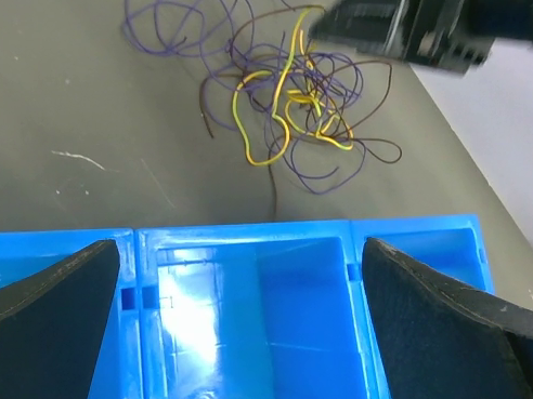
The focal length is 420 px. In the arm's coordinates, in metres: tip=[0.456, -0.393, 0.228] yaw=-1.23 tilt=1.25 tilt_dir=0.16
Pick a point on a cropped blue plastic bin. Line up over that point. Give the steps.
Cropped blue plastic bin: at (261, 357)
Where the gripper would land: (159, 281)
Gap right in the picture ≈ 0.127 m
Gap up in the picture ≈ -0.042 m
Picture right, in the arm's axes = (cos(yaw), sin(yaw)) = (cos(-1.23), sin(-1.23)) = (0.334, -0.942)
Picture up, in the arm's axes = (-sin(yaw), cos(yaw)) = (0.942, 0.334)
Move = gap right × picture right + gap up × picture up = 0.127 × (0.334, -0.942) + (-0.042) × (0.942, 0.334) = (0.003, -0.134) m
Goal = tip + move = (0.456, -0.393) + (0.003, -0.134) = (0.459, -0.527) m
Distance to move = √(0.003² + (-0.134)²) = 0.134 m
Lined up already (within 0.02 m)? 0.134 ≥ 0.02, so no
